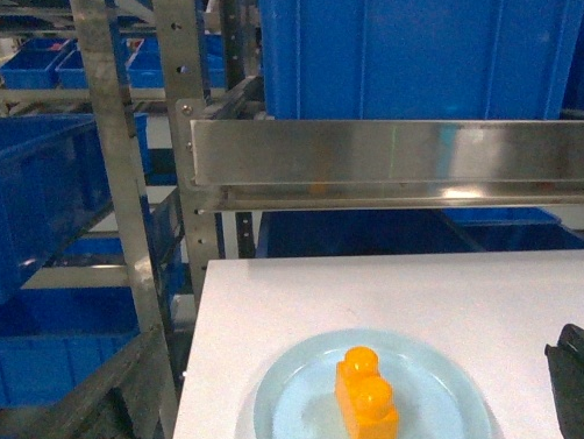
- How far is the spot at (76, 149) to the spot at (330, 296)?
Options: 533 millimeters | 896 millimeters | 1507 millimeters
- 533 millimeters
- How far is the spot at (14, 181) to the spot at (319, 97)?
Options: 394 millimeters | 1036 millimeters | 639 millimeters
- 394 millimeters
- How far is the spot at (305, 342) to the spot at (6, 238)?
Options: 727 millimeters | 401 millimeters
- 401 millimeters
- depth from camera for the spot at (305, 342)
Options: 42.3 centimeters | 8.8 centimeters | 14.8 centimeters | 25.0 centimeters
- 42.3 centimeters
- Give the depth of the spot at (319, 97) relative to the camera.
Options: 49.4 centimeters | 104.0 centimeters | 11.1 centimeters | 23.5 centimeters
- 49.4 centimeters
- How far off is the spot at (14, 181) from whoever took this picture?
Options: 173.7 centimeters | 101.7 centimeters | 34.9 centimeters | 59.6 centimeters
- 59.6 centimeters
